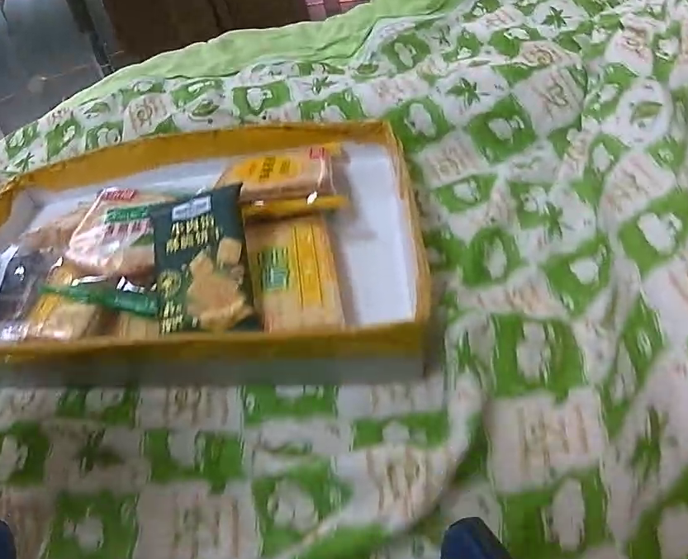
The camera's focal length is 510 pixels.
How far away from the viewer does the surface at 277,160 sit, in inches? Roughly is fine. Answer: The surface at 277,160 sits about 12in away.
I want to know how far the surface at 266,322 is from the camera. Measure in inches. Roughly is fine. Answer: It's about 9in away.
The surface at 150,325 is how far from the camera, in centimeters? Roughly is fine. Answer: Looks like 24cm.
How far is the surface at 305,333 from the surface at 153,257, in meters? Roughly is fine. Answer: Close to 0.11m.
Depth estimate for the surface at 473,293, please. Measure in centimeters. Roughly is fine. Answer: 25cm or so.
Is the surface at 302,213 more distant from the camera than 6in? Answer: Yes
